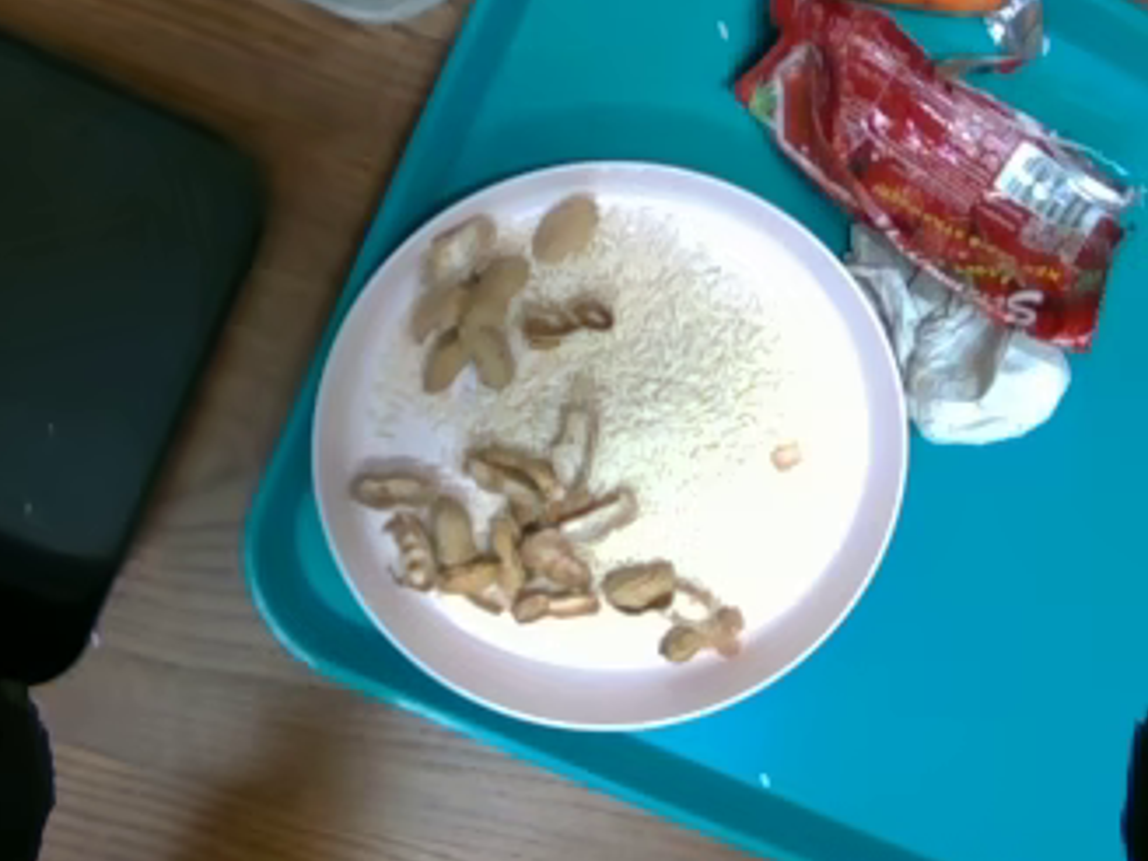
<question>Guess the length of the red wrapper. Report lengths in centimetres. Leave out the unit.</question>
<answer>12.3</answer>
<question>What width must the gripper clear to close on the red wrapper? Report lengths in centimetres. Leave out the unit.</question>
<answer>5.2</answer>
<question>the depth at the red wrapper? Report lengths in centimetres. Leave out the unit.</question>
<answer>34.6</answer>
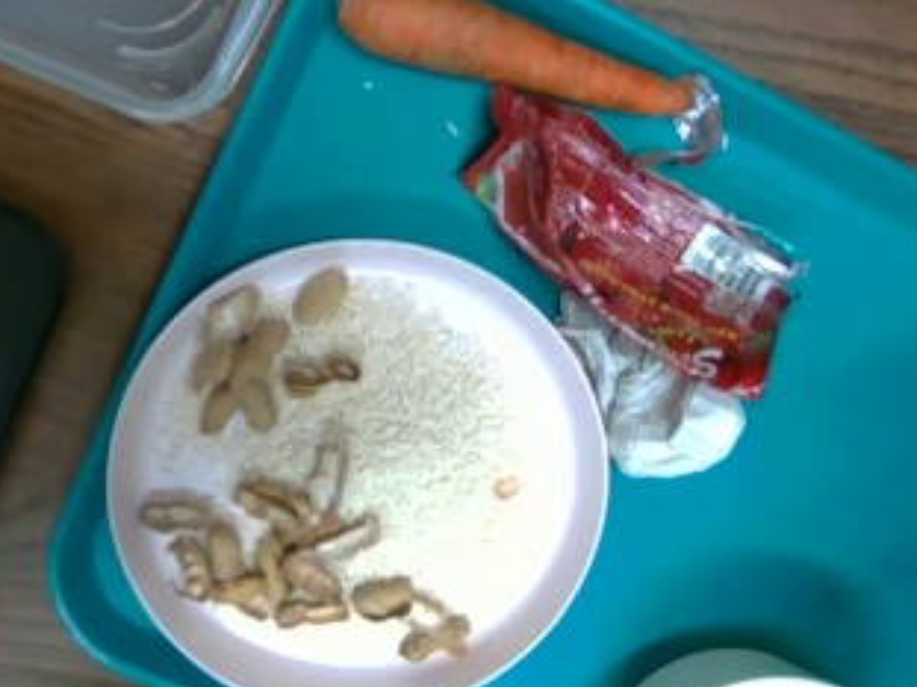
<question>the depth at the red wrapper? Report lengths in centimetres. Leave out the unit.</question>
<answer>34.6</answer>
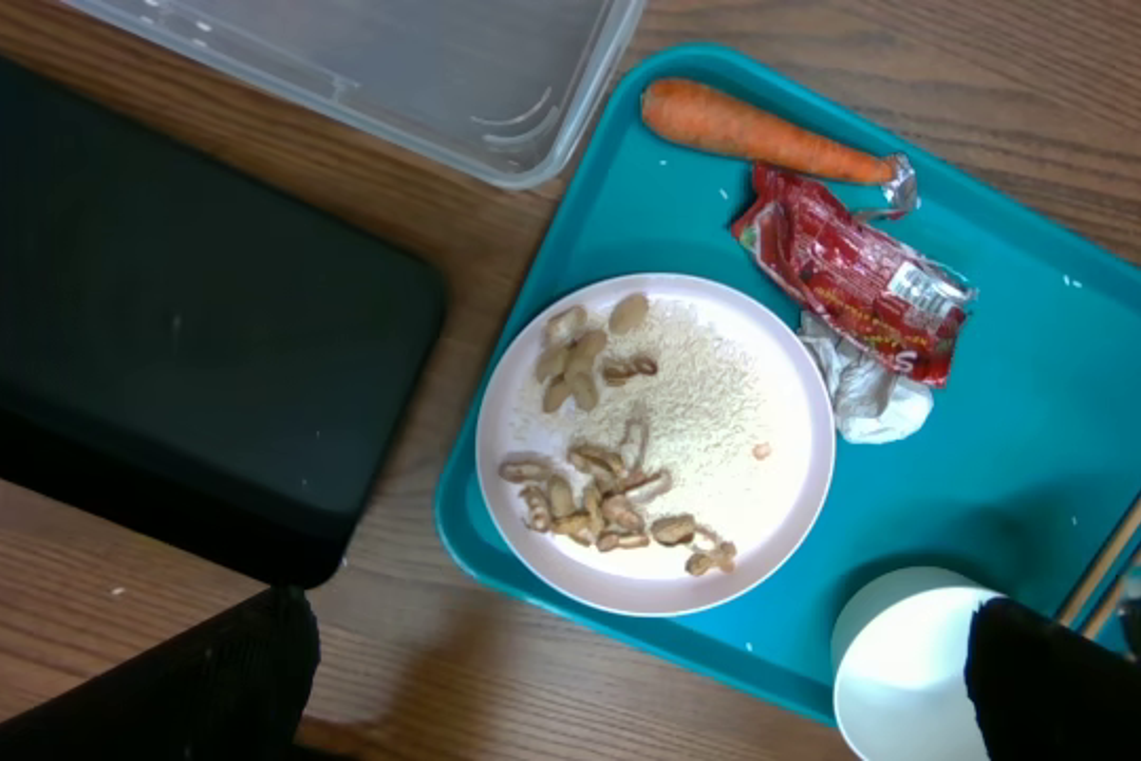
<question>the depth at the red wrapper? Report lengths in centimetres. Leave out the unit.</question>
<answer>34.6</answer>
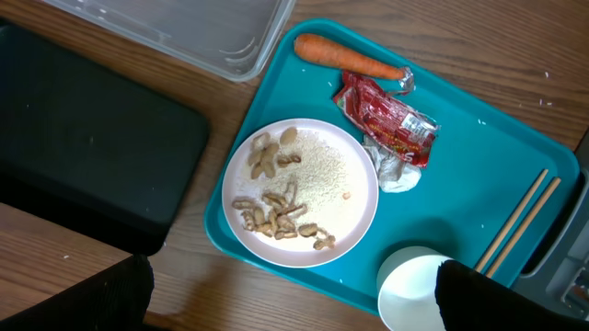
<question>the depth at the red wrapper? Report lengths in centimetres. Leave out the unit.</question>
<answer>34.6</answer>
